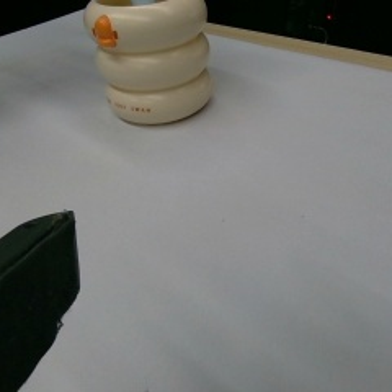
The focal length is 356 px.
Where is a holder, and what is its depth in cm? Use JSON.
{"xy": [150, 62], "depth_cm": 28.4}
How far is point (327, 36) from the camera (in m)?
1.621
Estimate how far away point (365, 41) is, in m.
1.459
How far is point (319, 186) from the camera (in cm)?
24.7
